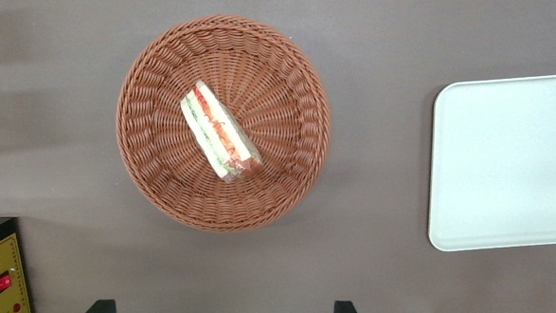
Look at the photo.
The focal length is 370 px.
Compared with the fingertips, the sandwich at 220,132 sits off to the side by 0.030 m to the left.
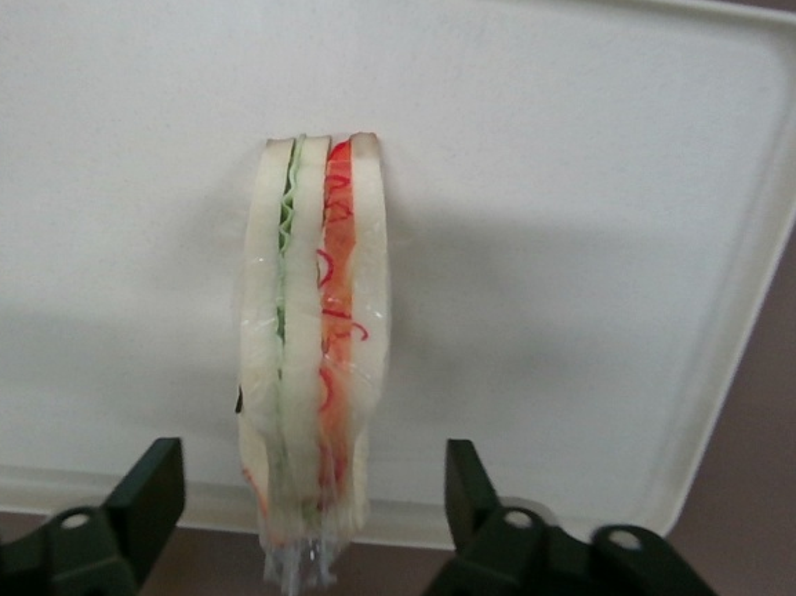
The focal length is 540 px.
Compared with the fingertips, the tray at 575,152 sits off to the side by 0.105 m to the right.
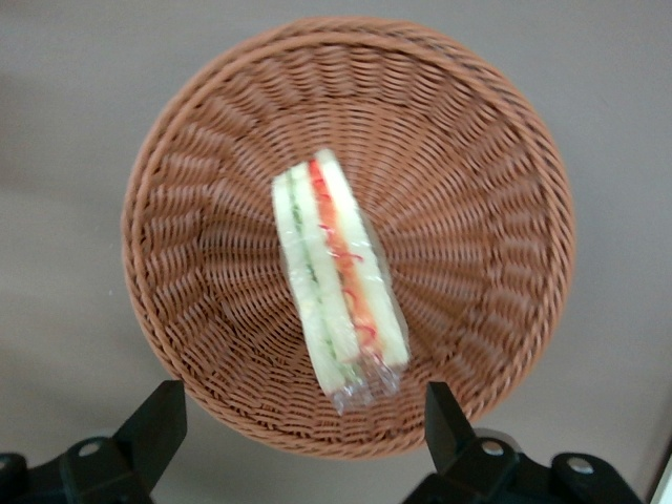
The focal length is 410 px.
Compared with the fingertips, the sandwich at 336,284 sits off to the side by 0.011 m to the right.
